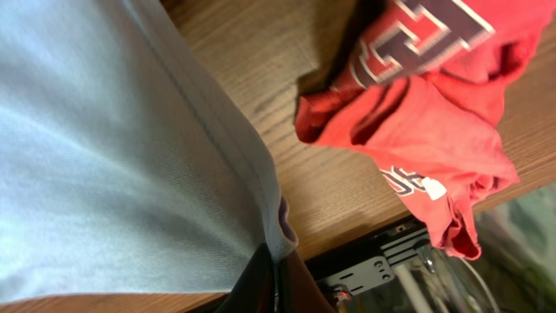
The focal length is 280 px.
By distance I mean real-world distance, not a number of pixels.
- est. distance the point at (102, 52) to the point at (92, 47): 0.5 centimetres
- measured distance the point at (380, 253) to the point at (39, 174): 29.2 centimetres
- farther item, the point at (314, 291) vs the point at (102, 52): The point at (102, 52)
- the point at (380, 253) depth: 28.7 centimetres
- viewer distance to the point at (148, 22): 12.8 centimetres
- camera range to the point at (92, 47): 13.5 centimetres
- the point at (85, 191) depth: 17.9 centimetres
